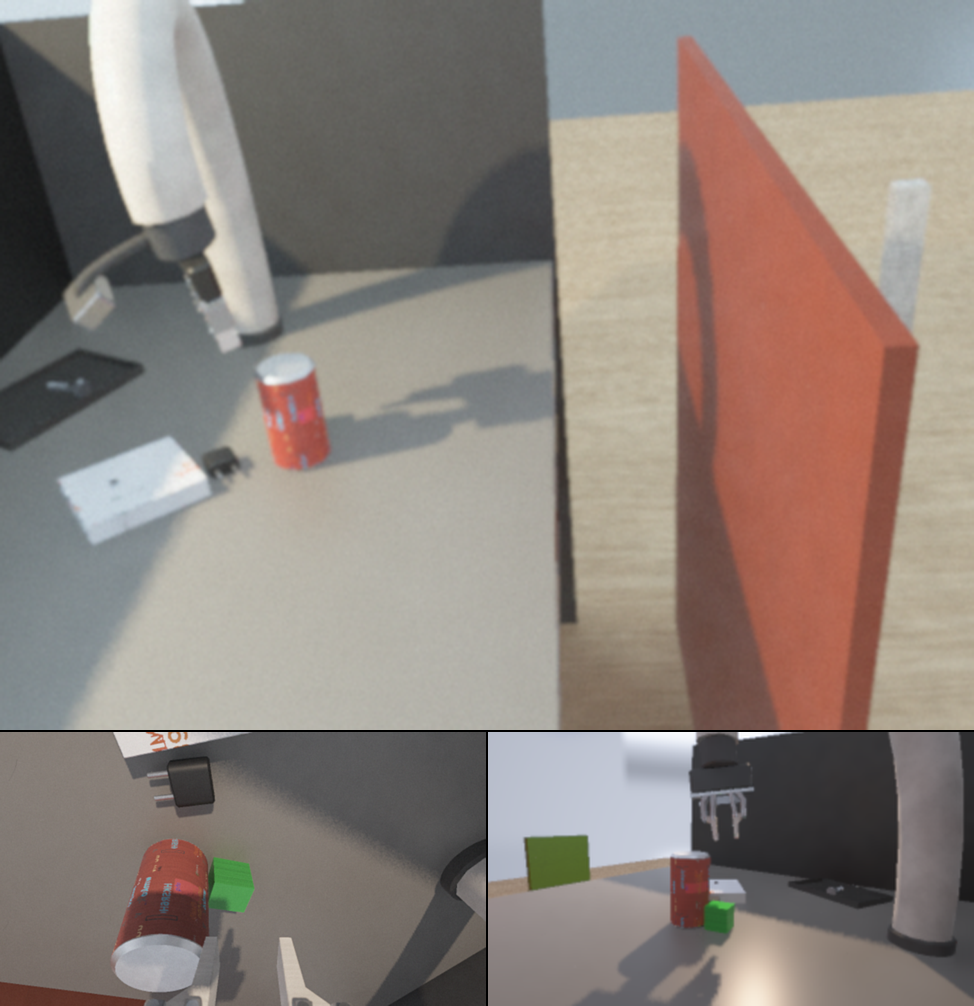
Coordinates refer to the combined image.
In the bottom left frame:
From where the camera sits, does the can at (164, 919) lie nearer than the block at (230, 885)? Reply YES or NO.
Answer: YES.
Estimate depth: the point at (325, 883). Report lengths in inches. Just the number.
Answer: 12.4
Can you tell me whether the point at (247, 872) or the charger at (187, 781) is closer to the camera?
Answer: charger at (187, 781)
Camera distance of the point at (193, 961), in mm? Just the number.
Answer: 174
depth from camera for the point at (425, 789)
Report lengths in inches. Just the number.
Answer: 9.9
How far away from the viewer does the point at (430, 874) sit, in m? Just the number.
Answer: 0.327
